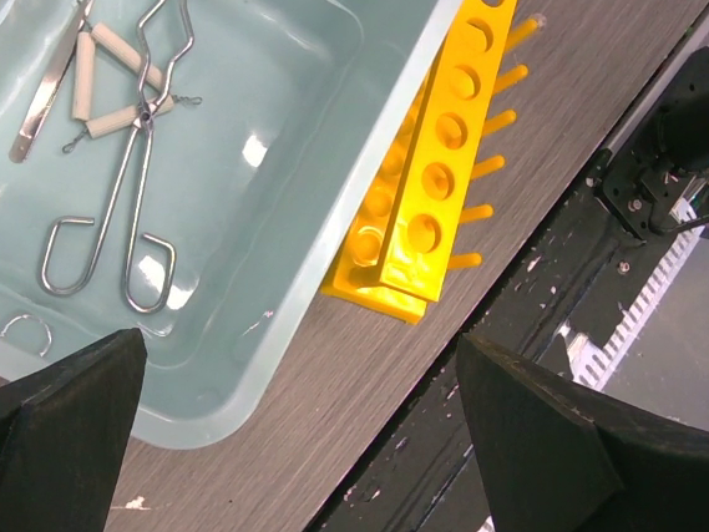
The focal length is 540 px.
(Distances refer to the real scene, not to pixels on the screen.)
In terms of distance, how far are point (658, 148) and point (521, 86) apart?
0.464 ft

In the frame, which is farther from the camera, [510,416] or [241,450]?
[241,450]

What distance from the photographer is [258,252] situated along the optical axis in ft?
1.013

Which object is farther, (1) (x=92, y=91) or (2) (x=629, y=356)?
(2) (x=629, y=356)

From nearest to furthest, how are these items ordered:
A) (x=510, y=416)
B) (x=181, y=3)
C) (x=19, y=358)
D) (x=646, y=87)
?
(x=510, y=416), (x=19, y=358), (x=181, y=3), (x=646, y=87)

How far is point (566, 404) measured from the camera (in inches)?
3.69

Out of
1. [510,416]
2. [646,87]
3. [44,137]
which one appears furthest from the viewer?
[646,87]

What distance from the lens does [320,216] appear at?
236 millimetres

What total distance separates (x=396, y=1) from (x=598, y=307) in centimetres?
30.4

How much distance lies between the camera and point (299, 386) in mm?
366

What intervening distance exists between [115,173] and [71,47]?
0.262 ft

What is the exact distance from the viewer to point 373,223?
32.0 centimetres

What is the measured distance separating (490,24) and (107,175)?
0.252 metres

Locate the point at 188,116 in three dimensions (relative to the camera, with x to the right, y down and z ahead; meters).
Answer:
(-0.109, -0.098, 0.344)

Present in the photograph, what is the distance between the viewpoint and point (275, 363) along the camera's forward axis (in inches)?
8.41

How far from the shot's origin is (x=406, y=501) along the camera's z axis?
0.391 meters

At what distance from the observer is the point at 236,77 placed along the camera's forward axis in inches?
14.12

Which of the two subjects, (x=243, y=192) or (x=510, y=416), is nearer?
(x=510, y=416)

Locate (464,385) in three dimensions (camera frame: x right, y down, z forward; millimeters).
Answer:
(28, 31, 144)

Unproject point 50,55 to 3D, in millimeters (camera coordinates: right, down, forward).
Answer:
(-185, -129, 313)

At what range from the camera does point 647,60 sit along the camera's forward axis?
51.7 cm

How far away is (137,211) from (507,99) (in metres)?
0.306

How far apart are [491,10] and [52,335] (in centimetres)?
30.5
